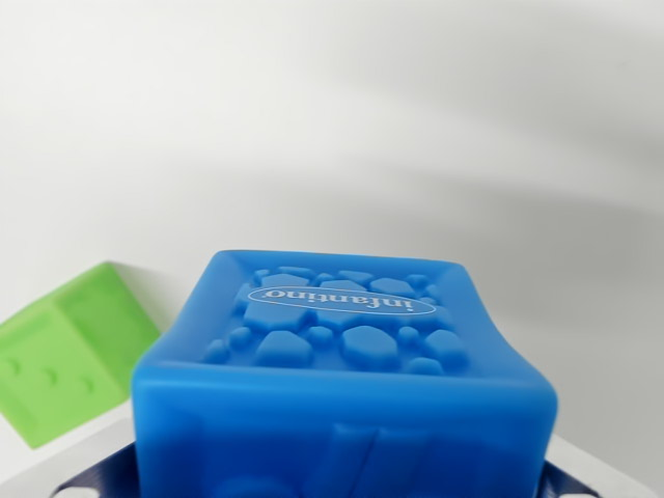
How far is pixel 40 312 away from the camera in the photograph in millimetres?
218

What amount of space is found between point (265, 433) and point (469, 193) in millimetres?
207

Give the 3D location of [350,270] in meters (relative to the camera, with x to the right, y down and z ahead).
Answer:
(0.002, 0.004, 0.106)

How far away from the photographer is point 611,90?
0.799 feet

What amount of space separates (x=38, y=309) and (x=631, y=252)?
0.276 metres

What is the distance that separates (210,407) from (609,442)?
11.66 inches

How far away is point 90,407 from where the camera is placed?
232 millimetres

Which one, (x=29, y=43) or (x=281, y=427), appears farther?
(x=29, y=43)

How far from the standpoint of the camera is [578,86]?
0.243m

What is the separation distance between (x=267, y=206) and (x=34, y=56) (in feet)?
0.404

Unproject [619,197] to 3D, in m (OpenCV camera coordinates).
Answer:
(0.136, -0.026, 0.258)

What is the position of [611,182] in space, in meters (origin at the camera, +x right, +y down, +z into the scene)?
(0.131, -0.033, 0.255)

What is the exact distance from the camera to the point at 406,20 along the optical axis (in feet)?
0.771

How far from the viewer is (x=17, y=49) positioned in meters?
0.238

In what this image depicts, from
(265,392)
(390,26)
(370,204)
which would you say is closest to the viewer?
(265,392)

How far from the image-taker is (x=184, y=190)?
0.256m

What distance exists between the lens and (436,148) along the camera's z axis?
0.251 m

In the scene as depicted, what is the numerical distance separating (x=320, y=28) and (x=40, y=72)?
0.128 metres

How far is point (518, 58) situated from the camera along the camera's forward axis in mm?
240

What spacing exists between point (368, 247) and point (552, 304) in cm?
10.0

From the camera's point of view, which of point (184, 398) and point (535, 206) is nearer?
point (184, 398)

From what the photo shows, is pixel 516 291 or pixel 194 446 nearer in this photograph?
pixel 194 446

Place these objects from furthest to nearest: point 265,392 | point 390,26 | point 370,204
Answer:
1. point 370,204
2. point 390,26
3. point 265,392
